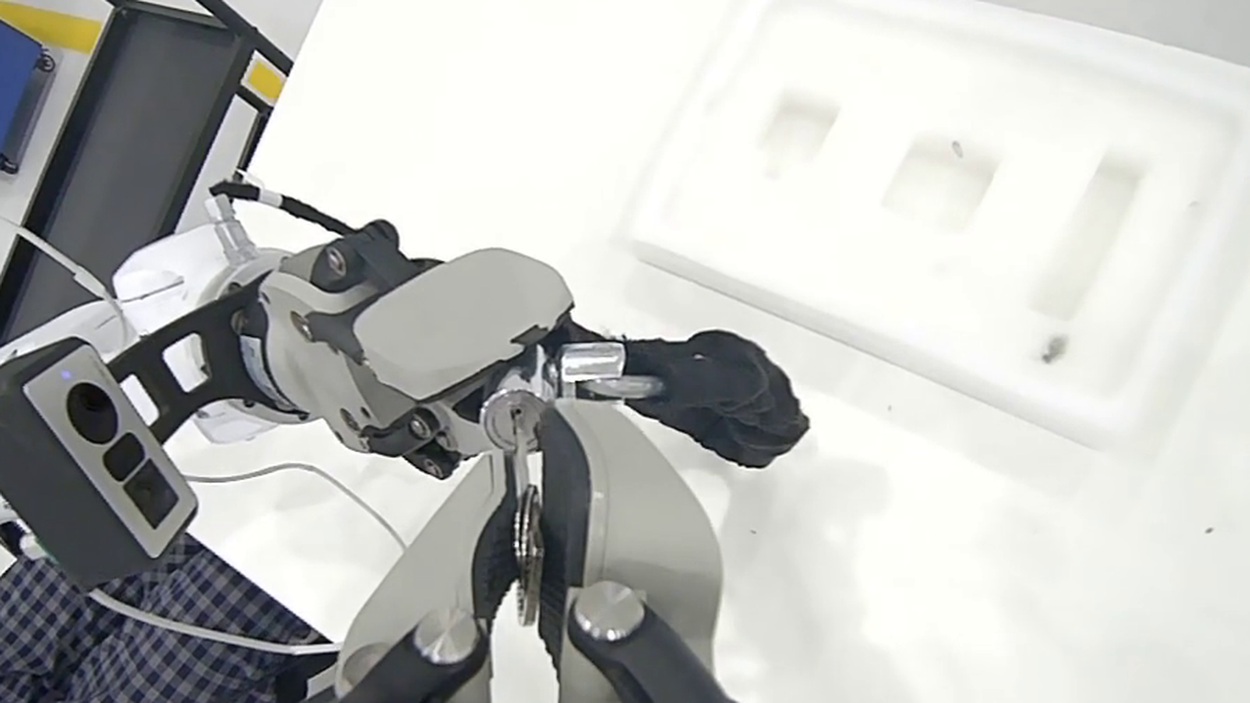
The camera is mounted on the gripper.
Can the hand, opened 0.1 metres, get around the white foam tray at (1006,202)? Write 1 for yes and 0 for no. 0
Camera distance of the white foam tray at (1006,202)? Roughly 37.0 centimetres.
